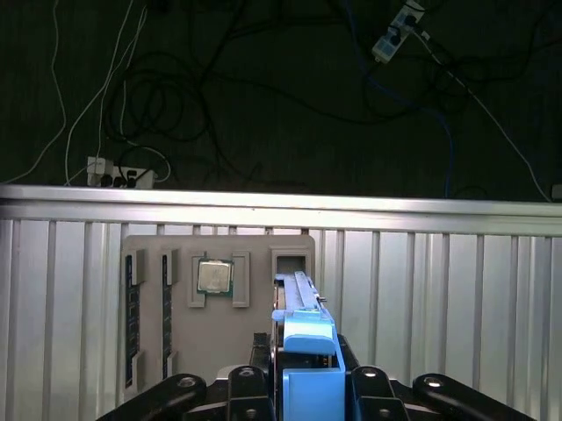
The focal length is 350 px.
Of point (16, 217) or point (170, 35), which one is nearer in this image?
point (16, 217)

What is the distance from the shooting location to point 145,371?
368mm

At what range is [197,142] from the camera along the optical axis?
3.965 feet

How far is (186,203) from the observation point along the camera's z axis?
0.38 metres

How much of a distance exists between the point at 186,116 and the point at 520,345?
1.13 m

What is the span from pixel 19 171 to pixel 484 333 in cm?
144.3

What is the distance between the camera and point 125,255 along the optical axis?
0.35 m

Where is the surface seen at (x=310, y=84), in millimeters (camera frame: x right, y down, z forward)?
(102, -456, 1209)

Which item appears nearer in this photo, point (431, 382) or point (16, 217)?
point (431, 382)

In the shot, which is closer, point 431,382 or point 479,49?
point 431,382

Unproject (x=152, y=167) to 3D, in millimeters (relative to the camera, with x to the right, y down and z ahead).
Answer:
(-449, -168, 1209)

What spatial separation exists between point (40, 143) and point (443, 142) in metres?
1.42

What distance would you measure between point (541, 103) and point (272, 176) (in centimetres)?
100.7

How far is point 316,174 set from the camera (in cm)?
121.2

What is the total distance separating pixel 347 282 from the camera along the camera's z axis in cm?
38.6

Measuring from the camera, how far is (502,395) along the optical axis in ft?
1.28

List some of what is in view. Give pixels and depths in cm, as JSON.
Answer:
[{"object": "grey holder tray", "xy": [150, 254], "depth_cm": 37.2}, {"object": "processor chip", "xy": [212, 276], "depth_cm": 36.4}, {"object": "disk", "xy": [303, 329], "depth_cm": 13.5}]

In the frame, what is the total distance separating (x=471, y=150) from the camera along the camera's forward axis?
48.44 inches
